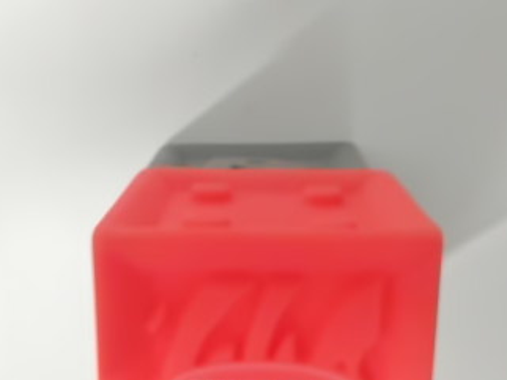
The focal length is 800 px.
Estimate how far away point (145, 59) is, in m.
0.219
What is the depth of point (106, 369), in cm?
12.8
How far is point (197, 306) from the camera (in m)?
0.125
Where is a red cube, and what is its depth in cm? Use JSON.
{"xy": [270, 295], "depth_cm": 12.5}
